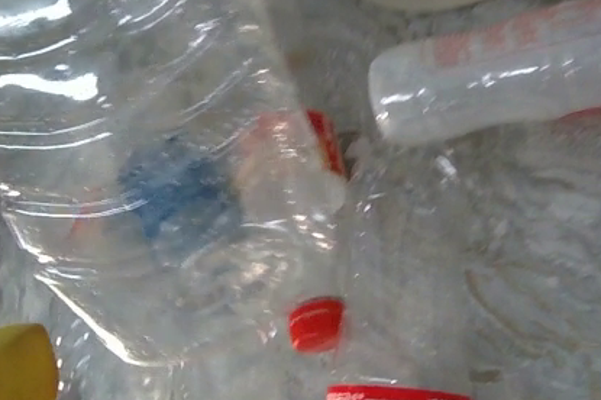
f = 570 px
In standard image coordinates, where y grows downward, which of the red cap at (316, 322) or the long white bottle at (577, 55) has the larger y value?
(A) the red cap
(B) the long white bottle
A
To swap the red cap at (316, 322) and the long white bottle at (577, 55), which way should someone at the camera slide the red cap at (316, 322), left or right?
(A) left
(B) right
B
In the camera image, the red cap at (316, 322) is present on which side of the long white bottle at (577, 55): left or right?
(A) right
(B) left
B
